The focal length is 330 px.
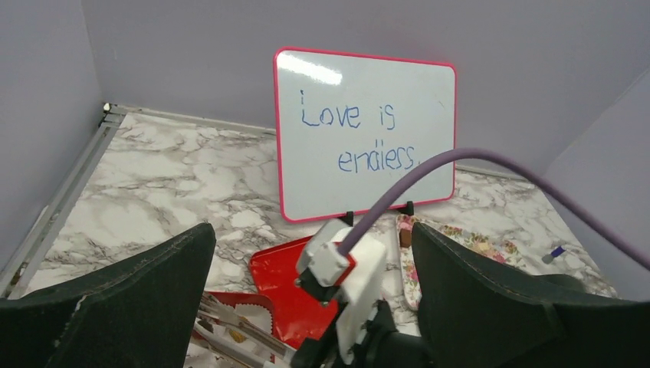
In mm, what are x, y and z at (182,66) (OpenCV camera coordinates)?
(-296, -247, 670)

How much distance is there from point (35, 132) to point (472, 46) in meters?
0.804

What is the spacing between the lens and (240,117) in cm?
76.7

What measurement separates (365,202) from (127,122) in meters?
0.505

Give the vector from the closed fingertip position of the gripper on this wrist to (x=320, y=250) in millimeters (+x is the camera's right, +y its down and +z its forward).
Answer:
(3, 15, 34)

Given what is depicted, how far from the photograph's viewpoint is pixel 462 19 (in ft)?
2.166

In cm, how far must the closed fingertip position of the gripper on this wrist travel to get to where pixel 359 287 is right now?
6.1

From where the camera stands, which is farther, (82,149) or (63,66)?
(82,149)

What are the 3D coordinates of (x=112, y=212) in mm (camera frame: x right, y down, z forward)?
(-341, 39, 520)

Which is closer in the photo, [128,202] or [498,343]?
[498,343]

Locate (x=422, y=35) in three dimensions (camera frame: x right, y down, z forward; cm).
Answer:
(19.4, -31.2, 67.5)

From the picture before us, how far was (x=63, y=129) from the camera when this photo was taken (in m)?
0.563

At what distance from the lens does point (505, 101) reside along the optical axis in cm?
81.2

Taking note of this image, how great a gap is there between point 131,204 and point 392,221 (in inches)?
18.93

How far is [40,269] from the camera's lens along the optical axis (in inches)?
17.05

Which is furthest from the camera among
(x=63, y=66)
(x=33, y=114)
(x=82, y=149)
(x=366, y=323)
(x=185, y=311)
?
(x=82, y=149)

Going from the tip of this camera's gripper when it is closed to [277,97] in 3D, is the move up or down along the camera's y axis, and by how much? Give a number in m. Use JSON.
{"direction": "up", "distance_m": 0.169}

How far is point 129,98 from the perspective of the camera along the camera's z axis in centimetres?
70.7

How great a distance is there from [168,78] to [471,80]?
26.35 inches

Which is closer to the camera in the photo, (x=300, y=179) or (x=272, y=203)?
(x=300, y=179)

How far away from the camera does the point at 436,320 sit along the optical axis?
11.7cm

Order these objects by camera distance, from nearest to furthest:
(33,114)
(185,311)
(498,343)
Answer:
1. (498,343)
2. (185,311)
3. (33,114)

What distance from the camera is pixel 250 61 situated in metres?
0.678

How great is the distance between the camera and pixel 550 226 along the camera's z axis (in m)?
0.858

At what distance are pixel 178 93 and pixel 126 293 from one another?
2.375ft

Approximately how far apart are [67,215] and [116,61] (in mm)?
331

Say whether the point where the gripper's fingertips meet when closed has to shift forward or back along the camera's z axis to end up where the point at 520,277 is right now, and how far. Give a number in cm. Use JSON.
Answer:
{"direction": "back", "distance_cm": 6.4}
